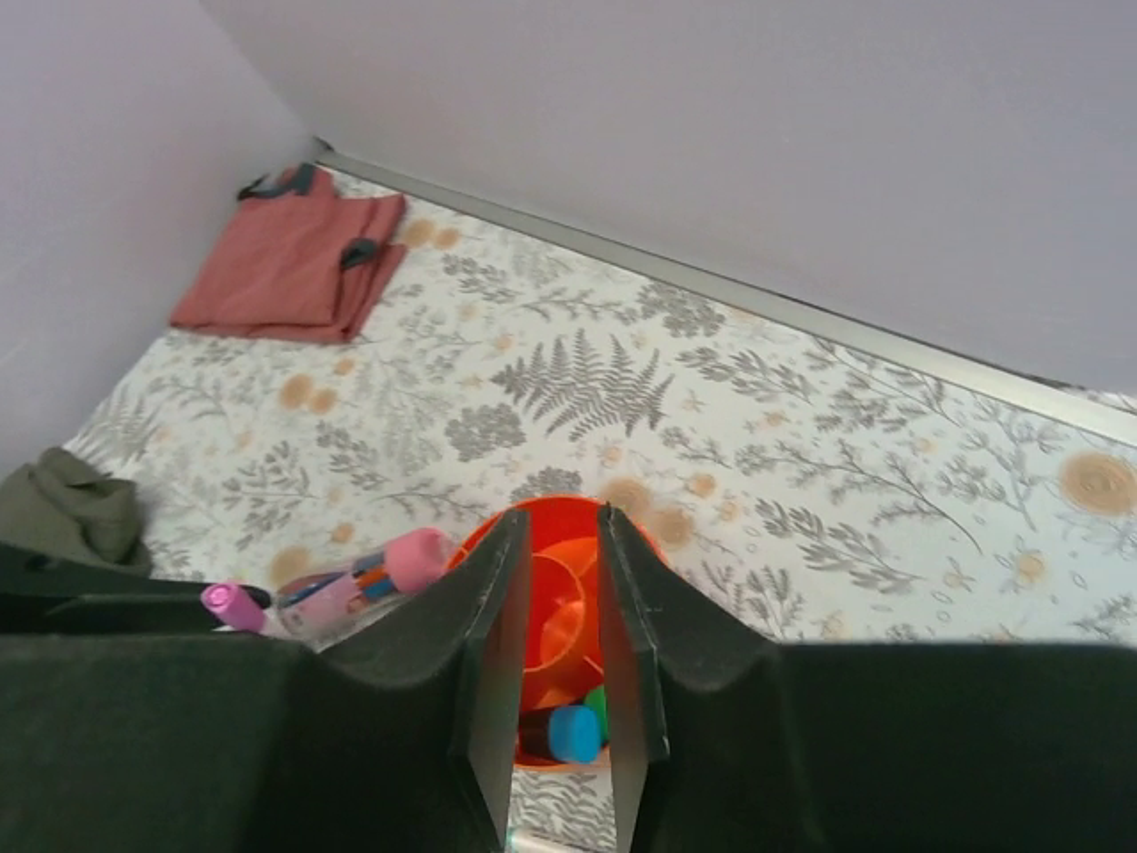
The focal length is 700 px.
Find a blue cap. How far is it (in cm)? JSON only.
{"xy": [574, 724], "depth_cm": 33.0}
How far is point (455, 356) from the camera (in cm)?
62.4
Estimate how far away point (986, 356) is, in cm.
47.6
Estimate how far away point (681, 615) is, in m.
0.088
